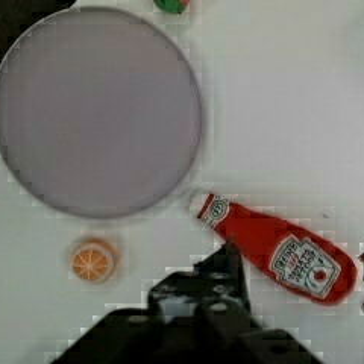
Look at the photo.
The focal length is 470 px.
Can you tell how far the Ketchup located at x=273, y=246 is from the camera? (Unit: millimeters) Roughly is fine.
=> 514
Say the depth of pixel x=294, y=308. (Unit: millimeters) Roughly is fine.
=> 559
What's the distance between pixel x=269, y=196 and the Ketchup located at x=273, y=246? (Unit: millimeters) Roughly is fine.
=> 68
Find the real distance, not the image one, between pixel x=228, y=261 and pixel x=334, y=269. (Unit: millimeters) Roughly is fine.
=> 393
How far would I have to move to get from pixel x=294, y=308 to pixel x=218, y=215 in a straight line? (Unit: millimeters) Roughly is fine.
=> 148
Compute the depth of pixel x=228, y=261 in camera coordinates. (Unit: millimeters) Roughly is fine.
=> 140
